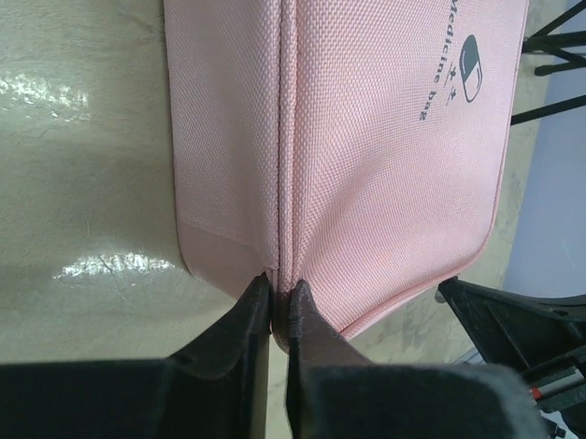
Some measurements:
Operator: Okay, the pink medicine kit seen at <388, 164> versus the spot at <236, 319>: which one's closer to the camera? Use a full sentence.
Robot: Of the pink medicine kit seen at <388, 164> and the spot at <236, 319>, the lower depth value goes to the spot at <236, 319>.
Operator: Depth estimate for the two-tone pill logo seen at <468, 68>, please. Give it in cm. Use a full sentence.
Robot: Looking through the camera, the two-tone pill logo seen at <468, 68> is about 19.3 centimetres away.
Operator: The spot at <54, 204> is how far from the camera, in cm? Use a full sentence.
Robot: The distance between the camera and the spot at <54, 204> comes out to 15.6 centimetres.
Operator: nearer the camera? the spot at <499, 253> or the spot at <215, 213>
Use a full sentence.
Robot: When the spot at <499, 253> and the spot at <215, 213> are compared by distance to the camera, the closer is the spot at <215, 213>.
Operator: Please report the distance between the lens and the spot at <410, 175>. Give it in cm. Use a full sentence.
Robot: The spot at <410, 175> lies at roughly 17.6 centimetres from the camera.
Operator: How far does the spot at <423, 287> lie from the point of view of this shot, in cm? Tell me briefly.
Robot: The spot at <423, 287> sits 21.4 centimetres from the camera.
